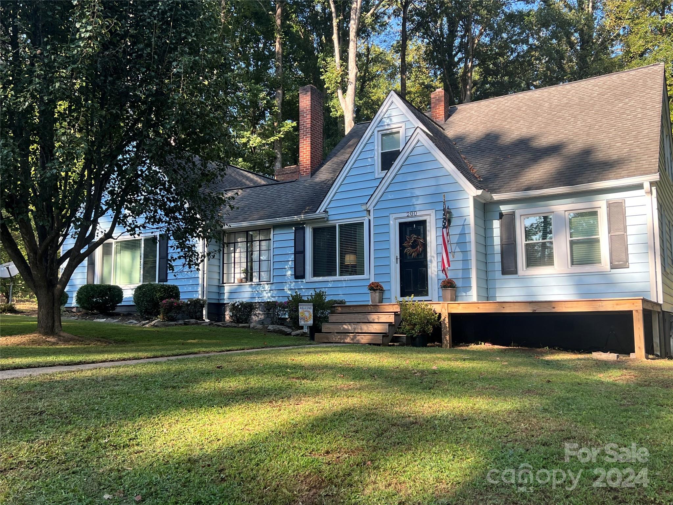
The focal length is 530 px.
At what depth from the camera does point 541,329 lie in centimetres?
1194

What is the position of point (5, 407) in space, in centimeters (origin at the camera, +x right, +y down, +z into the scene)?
(-294, 137, 472)

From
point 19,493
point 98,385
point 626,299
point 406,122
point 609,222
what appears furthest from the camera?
point 406,122

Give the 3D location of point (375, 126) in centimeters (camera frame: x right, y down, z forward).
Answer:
(107, -348, 1467)

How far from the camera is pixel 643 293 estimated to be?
1073 cm

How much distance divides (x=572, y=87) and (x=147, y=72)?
11796 millimetres

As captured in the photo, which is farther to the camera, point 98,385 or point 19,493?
point 98,385

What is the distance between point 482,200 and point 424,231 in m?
1.54

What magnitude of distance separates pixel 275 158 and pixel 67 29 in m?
19.2

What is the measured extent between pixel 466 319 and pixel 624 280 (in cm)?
343

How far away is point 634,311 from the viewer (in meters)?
9.40

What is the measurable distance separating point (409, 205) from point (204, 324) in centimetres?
717

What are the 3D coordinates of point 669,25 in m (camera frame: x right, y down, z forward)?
(16.17, -10.99, 25.83)

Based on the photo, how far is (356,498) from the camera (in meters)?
3.12

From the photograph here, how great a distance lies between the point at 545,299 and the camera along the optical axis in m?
11.9

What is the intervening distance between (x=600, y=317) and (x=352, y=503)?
9906 millimetres

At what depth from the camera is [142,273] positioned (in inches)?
712

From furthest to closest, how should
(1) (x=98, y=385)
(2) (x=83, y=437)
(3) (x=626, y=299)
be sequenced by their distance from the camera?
(3) (x=626, y=299), (1) (x=98, y=385), (2) (x=83, y=437)

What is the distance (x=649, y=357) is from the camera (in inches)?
379

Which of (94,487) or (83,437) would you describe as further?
(83,437)

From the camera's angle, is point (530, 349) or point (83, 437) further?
point (530, 349)

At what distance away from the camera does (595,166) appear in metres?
11.9

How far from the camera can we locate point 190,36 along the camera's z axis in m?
10.2
